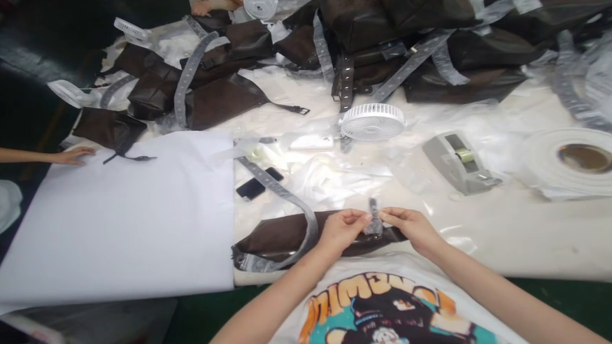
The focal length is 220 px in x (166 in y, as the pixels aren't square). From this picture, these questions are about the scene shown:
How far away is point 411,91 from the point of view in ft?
2.398

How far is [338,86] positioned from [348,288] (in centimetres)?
74.4

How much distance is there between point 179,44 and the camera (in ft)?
3.614

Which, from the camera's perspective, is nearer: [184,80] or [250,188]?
[250,188]

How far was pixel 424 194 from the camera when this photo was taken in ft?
2.109

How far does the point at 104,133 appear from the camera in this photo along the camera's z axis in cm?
88.1

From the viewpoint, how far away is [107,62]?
118.0 centimetres

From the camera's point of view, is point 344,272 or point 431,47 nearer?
point 344,272

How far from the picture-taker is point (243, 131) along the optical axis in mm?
810

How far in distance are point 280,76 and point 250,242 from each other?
2.913 feet

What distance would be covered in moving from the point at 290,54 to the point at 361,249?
38.67 inches

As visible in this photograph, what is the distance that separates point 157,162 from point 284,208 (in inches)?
22.33

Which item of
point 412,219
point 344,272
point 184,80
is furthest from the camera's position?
point 184,80

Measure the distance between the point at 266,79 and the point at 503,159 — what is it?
915mm

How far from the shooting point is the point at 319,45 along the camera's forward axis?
77.7cm

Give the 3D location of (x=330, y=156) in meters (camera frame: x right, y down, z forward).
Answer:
(0.077, -0.071, 0.729)

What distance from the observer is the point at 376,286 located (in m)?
0.289

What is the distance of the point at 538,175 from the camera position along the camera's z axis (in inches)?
23.16

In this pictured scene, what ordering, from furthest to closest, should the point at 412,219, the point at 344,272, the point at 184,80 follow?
the point at 184,80
the point at 412,219
the point at 344,272

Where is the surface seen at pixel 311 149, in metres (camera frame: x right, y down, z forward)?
(0.015, -0.104, 0.743)

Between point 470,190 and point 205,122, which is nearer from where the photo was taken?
point 470,190

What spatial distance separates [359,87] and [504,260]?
2.394 feet

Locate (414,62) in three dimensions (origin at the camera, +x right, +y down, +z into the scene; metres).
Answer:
(0.343, -0.467, 0.696)
